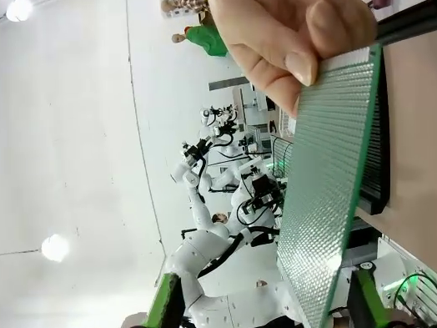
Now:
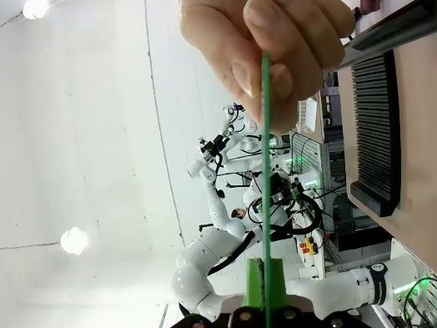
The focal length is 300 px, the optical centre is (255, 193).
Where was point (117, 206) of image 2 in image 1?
[96, 213]
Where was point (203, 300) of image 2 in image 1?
[195, 302]
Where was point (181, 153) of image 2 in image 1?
[161, 160]
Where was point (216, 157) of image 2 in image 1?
[199, 161]
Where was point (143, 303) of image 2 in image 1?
[125, 311]
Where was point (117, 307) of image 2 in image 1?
[99, 315]
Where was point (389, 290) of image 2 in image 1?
[379, 287]
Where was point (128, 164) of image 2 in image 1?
[108, 171]
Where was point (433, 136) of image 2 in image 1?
[422, 135]
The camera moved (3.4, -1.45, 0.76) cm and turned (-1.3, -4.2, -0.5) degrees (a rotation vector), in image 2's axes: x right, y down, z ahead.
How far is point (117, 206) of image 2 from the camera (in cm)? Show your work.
Same point in image 1: (96, 213)
Lens distortion: too large to triangulate
Depth by eye: about 522.9 cm
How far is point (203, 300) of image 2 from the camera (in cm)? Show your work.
Same point in image 1: (195, 302)
Lens distortion: too large to triangulate
Depth by eye: about 81.3 cm
